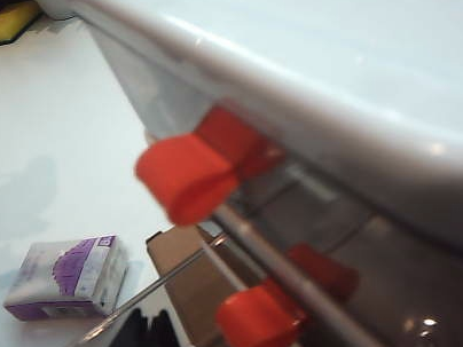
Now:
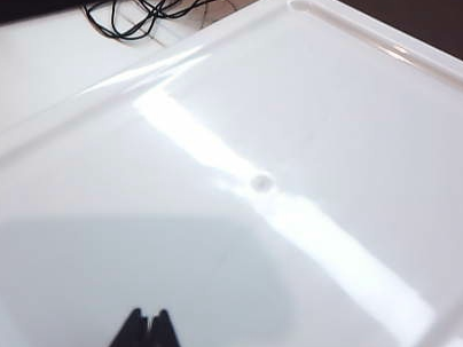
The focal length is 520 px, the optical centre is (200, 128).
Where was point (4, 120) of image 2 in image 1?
hidden
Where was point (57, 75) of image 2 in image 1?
hidden
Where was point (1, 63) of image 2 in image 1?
hidden
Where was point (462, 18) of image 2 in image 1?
out of view
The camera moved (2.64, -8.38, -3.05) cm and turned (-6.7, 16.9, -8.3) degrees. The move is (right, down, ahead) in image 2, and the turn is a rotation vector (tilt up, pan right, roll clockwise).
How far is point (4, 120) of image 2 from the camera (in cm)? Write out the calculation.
Same point in image 1: hidden, so can't triangulate
Depth by eye ≈ 53.0 cm
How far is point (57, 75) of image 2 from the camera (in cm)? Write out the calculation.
Same point in image 1: hidden, so can't triangulate
Depth by eye ≈ 57.8 cm
